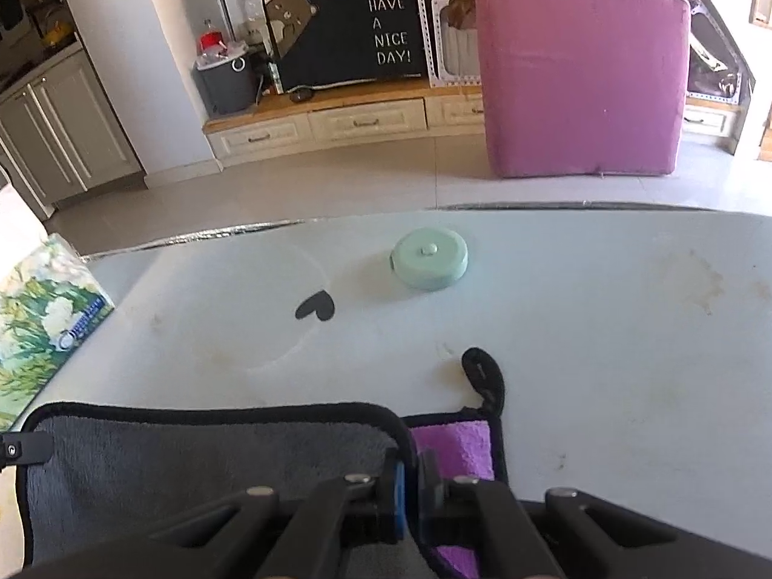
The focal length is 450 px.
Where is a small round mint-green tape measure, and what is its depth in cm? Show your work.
Pixel: (430, 261)
Endpoints: (389, 259), (468, 259)
Span in the image = 468 - 389 = 79 px
Physical span ~ 5.2 cm
Depth = focal length * physical span / span in the image = 450 * 5.2 / 79 = 29.6 cm
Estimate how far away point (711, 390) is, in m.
0.22
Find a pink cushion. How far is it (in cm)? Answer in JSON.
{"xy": [580, 79], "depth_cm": 122.1}
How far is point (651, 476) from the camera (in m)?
0.20
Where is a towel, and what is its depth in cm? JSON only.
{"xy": [193, 461], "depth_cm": 22.4}
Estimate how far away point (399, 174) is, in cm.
160.7
